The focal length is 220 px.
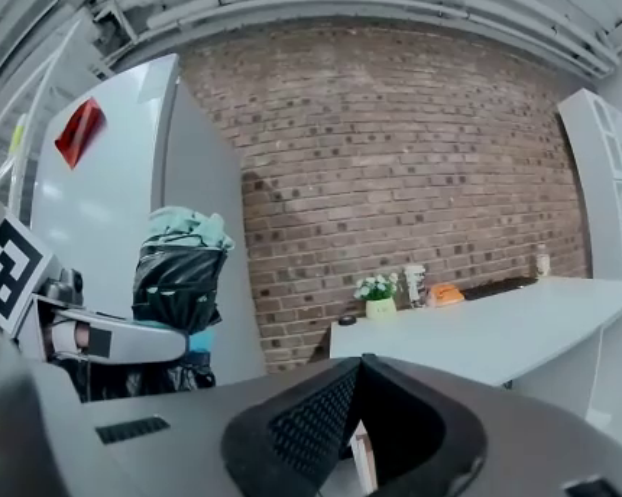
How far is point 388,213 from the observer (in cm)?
89.6

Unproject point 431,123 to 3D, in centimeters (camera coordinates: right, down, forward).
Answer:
(57.0, -63.4, 88.2)

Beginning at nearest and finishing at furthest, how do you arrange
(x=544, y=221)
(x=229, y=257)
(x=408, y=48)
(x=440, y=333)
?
(x=440, y=333) → (x=229, y=257) → (x=544, y=221) → (x=408, y=48)

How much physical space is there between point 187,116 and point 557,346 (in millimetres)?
1020

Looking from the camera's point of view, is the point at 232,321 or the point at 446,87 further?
the point at 446,87

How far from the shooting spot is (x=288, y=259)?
3.071 ft

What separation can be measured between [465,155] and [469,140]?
98 millimetres

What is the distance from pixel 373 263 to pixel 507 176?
2.889 ft

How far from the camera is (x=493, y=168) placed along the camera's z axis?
0.838m

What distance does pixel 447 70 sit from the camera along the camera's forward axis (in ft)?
2.877

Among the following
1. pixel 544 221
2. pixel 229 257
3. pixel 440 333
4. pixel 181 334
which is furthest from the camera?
pixel 544 221

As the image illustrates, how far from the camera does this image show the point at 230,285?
69.2 cm

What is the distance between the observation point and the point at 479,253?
838 millimetres

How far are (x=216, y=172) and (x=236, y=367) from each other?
58.2 cm

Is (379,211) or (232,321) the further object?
(379,211)

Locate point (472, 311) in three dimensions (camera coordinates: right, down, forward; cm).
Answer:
(56.4, 23.2, 62.4)

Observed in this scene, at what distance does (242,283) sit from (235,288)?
8.1 cm

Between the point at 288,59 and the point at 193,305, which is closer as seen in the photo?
the point at 193,305

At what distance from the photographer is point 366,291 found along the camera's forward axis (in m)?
0.796

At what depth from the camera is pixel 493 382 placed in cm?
27.0

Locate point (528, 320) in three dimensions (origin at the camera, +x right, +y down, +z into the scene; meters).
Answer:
(0.622, 0.219, 0.422)

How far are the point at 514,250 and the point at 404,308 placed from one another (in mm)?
686

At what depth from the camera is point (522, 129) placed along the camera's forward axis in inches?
32.07
